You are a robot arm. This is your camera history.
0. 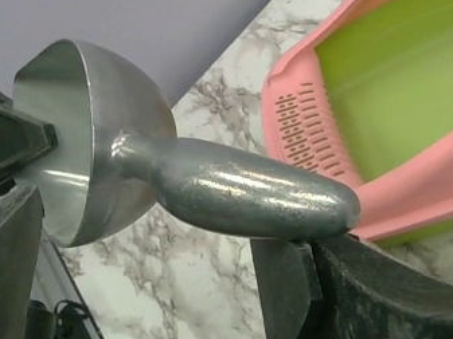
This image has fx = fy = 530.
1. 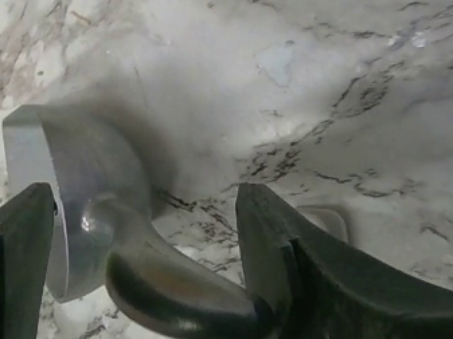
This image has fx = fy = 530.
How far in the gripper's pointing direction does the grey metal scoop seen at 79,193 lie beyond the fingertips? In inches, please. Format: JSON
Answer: {"value_in": 1.0}
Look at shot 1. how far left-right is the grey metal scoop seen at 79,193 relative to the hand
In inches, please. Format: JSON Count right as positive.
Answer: {"right_in": -1.0}
